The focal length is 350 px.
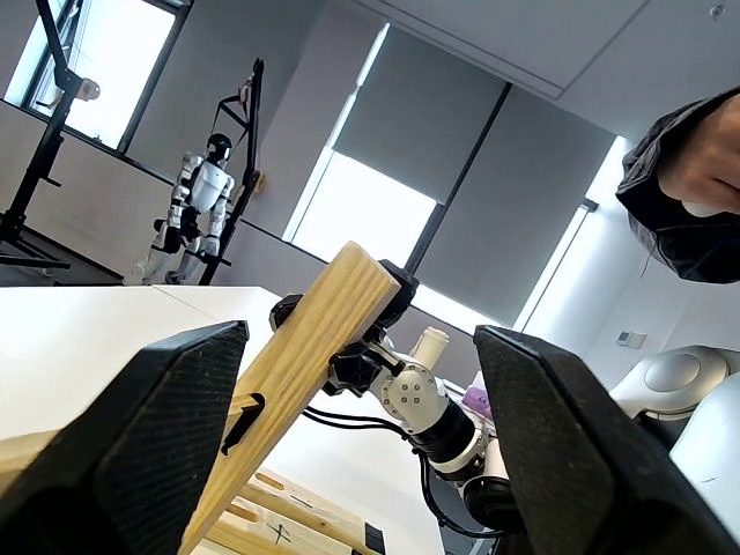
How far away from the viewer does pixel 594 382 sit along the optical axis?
64 mm

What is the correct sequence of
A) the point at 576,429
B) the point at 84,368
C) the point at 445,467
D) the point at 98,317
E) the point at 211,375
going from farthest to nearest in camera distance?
the point at 98,317 → the point at 84,368 → the point at 445,467 → the point at 211,375 → the point at 576,429

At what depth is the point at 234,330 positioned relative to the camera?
0.090 meters

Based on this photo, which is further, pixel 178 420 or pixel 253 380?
pixel 253 380

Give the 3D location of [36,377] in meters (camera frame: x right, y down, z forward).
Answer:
(-0.352, 0.079, 0.368)

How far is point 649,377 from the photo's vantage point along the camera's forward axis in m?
0.292

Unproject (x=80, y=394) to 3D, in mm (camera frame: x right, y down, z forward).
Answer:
(-311, 99, 377)

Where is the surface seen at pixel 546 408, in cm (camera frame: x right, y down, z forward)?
(3.2, 1.9, 6.4)

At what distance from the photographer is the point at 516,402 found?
0.076 m

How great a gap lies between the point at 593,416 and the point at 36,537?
80 mm

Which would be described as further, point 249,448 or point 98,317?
point 98,317

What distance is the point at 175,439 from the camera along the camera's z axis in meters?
0.064

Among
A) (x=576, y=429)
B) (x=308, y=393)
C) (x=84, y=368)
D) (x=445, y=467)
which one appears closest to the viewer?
(x=576, y=429)

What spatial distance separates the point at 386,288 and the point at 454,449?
8.05 inches

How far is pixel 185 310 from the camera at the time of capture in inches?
30.75

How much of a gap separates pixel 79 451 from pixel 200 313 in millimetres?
830

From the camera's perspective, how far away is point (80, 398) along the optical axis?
37.3cm

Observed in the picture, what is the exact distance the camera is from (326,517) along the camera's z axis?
1.182 feet

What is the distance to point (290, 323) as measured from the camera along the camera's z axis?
0.195 metres

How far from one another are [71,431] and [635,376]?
382mm

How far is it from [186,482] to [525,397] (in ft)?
0.230

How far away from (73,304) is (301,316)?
561 millimetres
